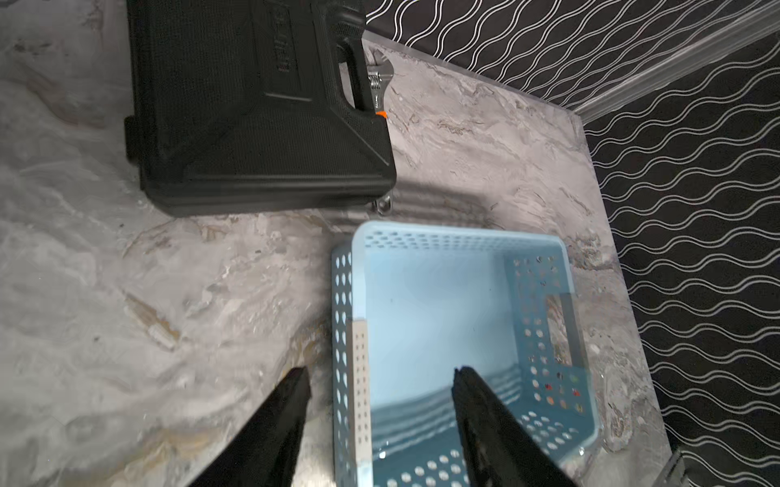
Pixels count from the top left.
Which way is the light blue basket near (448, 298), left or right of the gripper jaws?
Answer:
Right
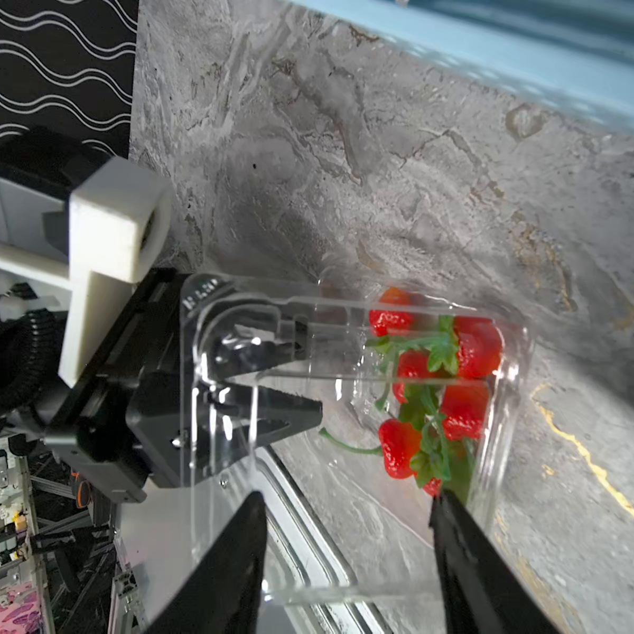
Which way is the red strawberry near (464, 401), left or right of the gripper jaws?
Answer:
Right
